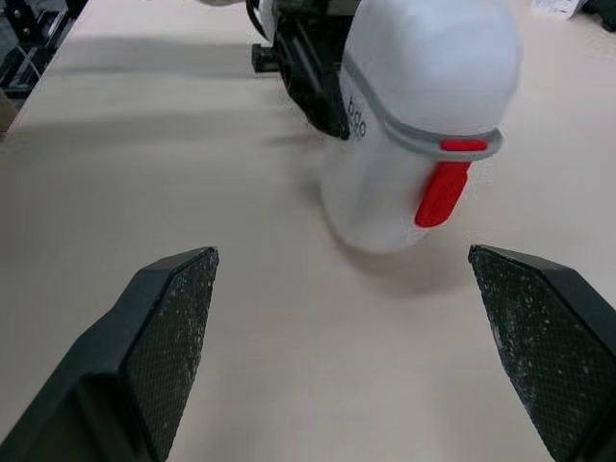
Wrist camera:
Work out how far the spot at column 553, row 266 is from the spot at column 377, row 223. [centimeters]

8.7cm

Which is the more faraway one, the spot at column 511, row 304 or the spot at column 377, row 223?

the spot at column 377, row 223

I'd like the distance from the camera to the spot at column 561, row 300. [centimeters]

6.8cm

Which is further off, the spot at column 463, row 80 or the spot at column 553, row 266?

the spot at column 463, row 80

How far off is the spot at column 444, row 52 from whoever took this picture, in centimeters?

11.1cm

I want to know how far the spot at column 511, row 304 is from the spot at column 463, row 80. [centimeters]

6.9cm

